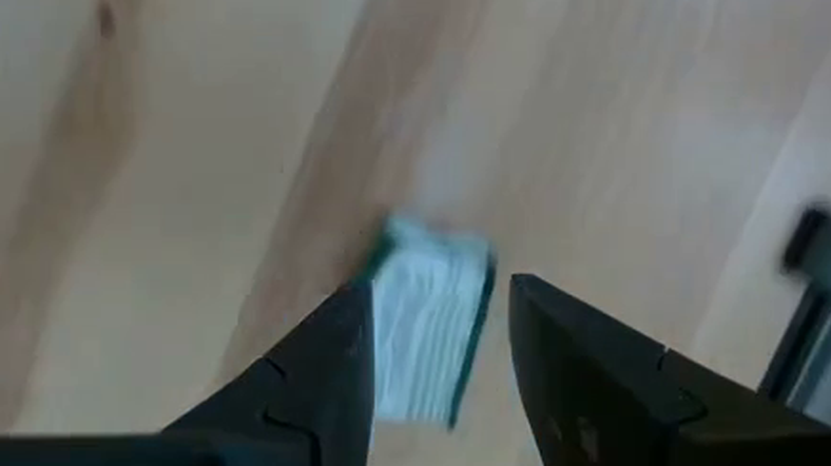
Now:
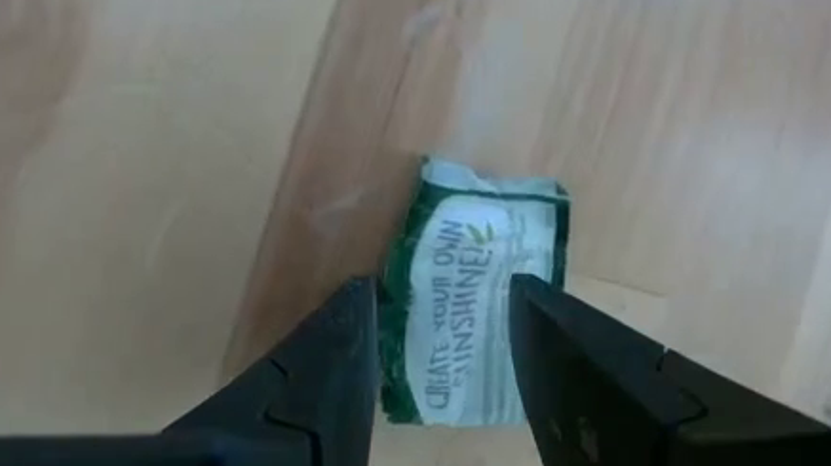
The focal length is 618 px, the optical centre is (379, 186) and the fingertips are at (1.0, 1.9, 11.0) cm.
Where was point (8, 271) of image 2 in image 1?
[70, 293]
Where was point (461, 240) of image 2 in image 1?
[408, 281]
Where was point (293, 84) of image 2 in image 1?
[292, 155]
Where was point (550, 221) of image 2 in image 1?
[481, 271]
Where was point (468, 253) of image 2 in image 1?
[412, 292]
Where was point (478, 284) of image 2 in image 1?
[416, 316]
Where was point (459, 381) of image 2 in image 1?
[392, 389]
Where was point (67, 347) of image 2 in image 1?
[111, 349]
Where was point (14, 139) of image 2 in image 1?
[79, 201]
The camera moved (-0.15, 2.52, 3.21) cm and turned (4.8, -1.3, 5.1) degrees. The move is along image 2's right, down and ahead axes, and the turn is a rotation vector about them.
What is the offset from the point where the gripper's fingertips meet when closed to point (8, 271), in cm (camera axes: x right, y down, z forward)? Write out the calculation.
Same point in image 1: (70, 293)
Lens distortion: small
Corrected for the turn = (70, 293) rotated by (-4.8, 1.3, -5.1) degrees = (94, 373)
Disparity in y = 373 - 271 = 102 px
Pixels from centre = 373 - 186 = 187 px
Depth = (focal length * move down - pixels from centre * move ahead) / disparity = (618 * 2.52 - 187 * 3.21) / 102 = (1557.36 - 600.27) / 102 = 957.09 / 102 = 9.4 cm
Right of the camera = (x - centre x) * depth / focal length = (8 - 379) * 9.4 / 618 = -5.6 cm
Down from the camera = (y - centre y) * depth / focal length = (271 - 186) * 9.4 / 618 = 1.3 cm
Offset = (right, down, depth) - fingertips = (-5.6, 1.3, 9.4) - (1.0, 1.9, 11.0) = (-6.6, -0.6, -1.6) cm
Between the fingers? no
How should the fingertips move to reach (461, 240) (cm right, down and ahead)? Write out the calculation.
Same point in image 1: (408, 281)
Lens distortion: small
Corrected for the turn = (408, 281) rotated by (-4.8, 1.3, -5.1) degrees = (433, 331)
Disparity in y = 331 - 240 = 91 px
Pixels from centre = 331 - 186 = 145 px
Depth = (focal length * move down - pixels from centre * move ahead) / disparity = (618 * 2.52 - 145 * 3.21) / 91 = (1557.36 - 465.45) / 91 = 1091.91 / 91 = 12.0 cm
Right of the camera = (x - centre x) * depth / focal length = (461 - 379) * 12.0 / 618 = 1.6 cm
Down from the camera = (y - centre y) * depth / focal length = (240 - 186) * 12.0 / 618 = 1.0 cm
Offset = (right, down, depth) - fingertips = (1.6, 1.0, 12.0) - (1.0, 1.9, 11.0) = (0.6, -0.9, 1.0) cm
Between the fingers? maybe
